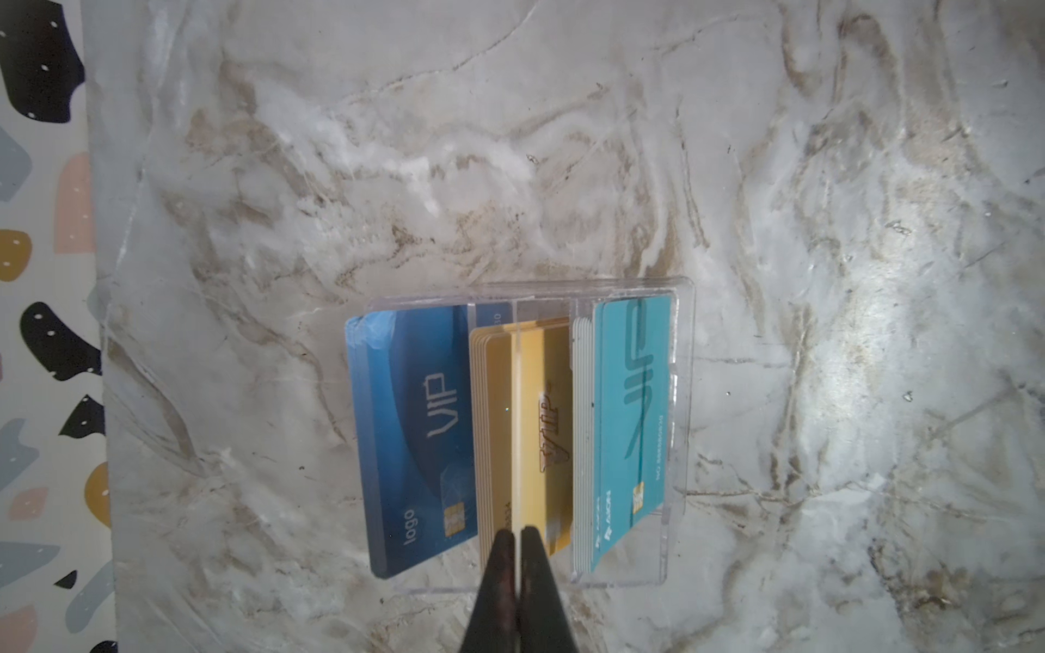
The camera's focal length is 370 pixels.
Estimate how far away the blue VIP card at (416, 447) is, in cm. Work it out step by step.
True size: about 8.5 cm
Edge pixels: (406, 310), (425, 559)
Size in the image = sqrt((425 - 406)^2 + (559 - 310)^2) = 250 px
Depth = focal length * true size / size in the image = 370 * 8.5 / 250 = 12.6 cm
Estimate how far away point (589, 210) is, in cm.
16.2
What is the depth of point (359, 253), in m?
0.184
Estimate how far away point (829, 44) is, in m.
0.137
